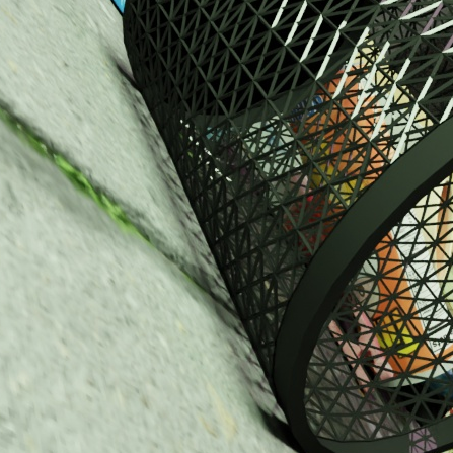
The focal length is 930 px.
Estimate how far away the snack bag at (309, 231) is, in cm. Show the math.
Edge pixels: (356, 177), (288, 278)
True span ≈ 9.2 cm
Span in pixels = √((356 - 288)² + (278 - 177)²) = 122 px
Depth = focal length · true span / span in pixels = 930 · 9.2 / 122 = 70.1 cm
